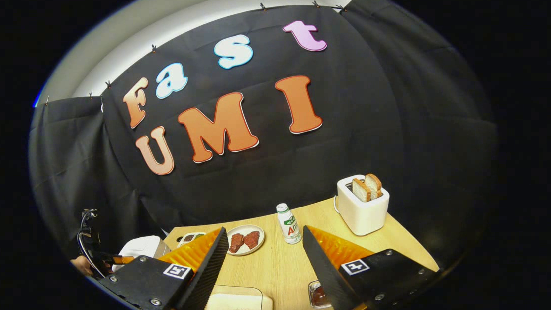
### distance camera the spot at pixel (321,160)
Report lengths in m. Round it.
Somewhere near 0.78 meters.

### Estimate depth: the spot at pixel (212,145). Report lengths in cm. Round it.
Somewhere near 74 centimeters.

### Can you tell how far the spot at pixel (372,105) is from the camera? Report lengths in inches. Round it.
The camera is 27 inches from the spot at pixel (372,105).

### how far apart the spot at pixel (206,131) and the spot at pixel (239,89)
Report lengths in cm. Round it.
The distance is about 28 centimeters.

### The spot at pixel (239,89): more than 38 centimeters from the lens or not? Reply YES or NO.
YES

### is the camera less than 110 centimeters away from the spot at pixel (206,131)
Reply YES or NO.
YES

